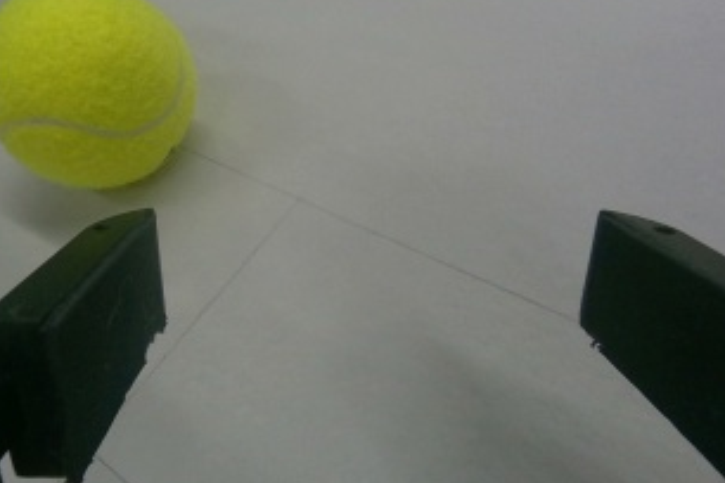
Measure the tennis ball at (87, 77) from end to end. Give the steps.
True size ≈ 6.2 cm
Edges: (16, 159), (151, 5)
Size in the image = √((151 - 16)² + (159 - 5)²) = 205 px
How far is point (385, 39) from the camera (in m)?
0.225
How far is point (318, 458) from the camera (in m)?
0.122
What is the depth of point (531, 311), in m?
0.139
